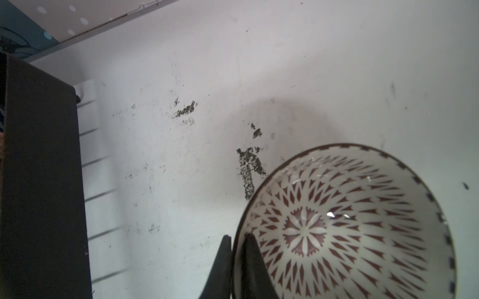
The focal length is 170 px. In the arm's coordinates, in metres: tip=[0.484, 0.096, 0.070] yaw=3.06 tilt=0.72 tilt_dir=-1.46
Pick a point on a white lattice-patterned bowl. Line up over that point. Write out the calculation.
White lattice-patterned bowl: pixel (350, 227)
Spot straight below the gripper: (236, 243)
Offset right in the image: about 0.068 m
Offset up in the image: about 0.006 m
Image right, in the arm's axes = (cos(yaw), sin(yaw)) = (cos(3.06), sin(3.06)) = (-0.997, 0.082)
Image up, in the arm's axes = (-sin(yaw), cos(yaw)) = (-0.082, -0.997)
Move = offset right * image right + offset up * image up = 0.068 * (-0.997, 0.082) + 0.006 * (-0.082, -0.997) = (-0.068, 0.000) m
Goal = tip + move = (0.484, 0.096) + (-0.068, 0.000) = (0.416, 0.096) m
Length of the move = sqrt((-0.068)^2 + 0.000^2) = 0.068 m
Lined up already (within 0.02 m)? 0.068 >= 0.02, so no
